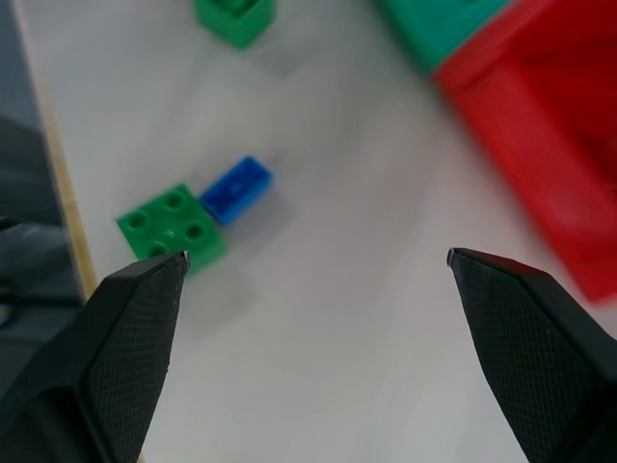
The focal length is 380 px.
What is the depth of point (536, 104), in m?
0.199
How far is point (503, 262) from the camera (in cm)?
8.6
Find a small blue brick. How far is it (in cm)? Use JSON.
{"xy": [241, 187], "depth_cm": 18.6}
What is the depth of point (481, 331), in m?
0.088
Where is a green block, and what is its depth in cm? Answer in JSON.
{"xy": [170, 224], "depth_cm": 17.0}
